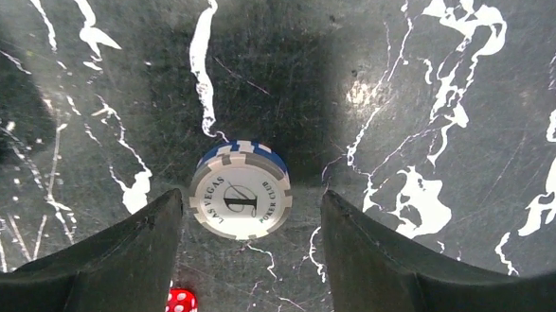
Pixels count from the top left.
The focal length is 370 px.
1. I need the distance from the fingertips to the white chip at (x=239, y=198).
about 0.8 centimetres
